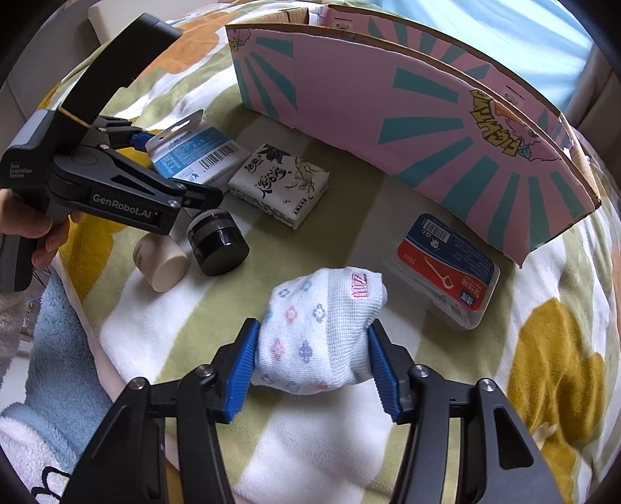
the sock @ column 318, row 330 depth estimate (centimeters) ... 10
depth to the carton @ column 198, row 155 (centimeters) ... 16
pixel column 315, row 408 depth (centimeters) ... 11
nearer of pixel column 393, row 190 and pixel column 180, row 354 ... pixel column 180, row 354
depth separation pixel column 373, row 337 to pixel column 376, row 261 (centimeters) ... 6
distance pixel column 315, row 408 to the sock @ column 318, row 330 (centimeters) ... 5
